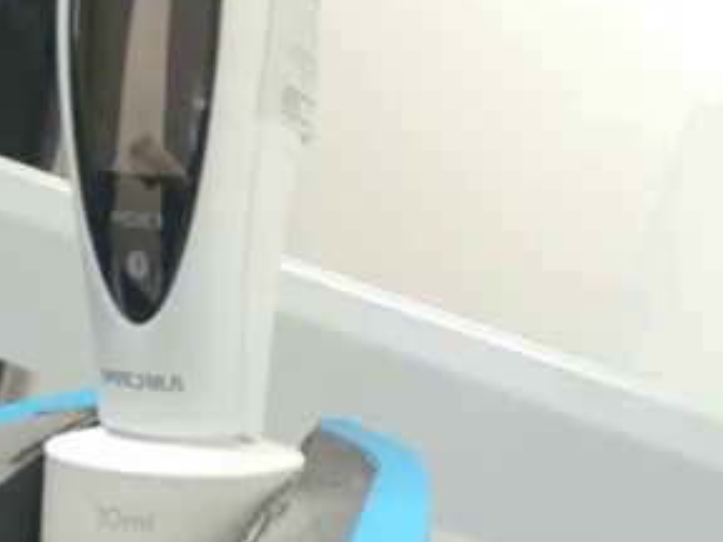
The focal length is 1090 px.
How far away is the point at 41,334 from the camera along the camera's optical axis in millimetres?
314

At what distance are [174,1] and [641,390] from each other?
0.593 feet

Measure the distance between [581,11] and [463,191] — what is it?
19.6 cm

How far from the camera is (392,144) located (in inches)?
41.74

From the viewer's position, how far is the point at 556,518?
0.865 feet

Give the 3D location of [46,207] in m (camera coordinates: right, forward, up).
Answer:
(-0.085, 0.321, 0.017)

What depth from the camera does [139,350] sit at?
0.121 m

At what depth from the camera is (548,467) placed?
26.5 cm

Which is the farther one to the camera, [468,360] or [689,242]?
[689,242]

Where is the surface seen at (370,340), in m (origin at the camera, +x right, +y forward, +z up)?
(0.002, 0.282, -0.018)

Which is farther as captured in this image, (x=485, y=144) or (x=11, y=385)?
(x=11, y=385)

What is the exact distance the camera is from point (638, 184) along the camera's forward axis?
0.973 metres

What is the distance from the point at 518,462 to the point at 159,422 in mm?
161

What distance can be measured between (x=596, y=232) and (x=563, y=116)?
0.362ft

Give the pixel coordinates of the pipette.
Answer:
(267, 126)

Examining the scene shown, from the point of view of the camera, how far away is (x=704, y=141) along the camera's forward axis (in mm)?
471

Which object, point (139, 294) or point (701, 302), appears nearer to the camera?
point (139, 294)

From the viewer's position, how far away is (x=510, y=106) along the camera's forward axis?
1.018 meters
